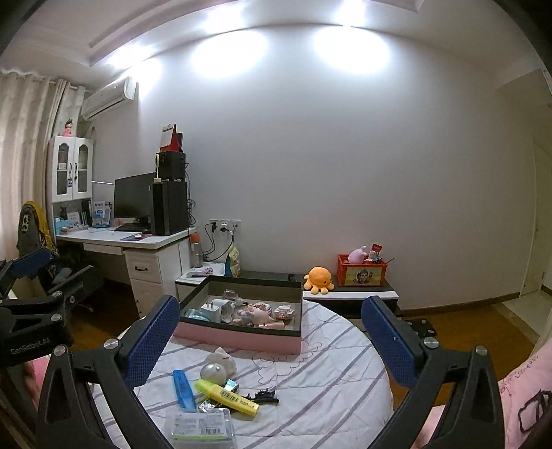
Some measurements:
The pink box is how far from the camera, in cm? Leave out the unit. 37.1
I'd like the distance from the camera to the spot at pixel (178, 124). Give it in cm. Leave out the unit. 153.6
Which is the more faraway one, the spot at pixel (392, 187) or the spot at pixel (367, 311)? spot at pixel (392, 187)
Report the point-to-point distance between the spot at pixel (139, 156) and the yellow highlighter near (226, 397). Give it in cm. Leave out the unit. 202.3
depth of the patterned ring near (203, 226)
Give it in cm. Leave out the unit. No patterned ring in view
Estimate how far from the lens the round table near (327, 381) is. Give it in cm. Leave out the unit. 28.2
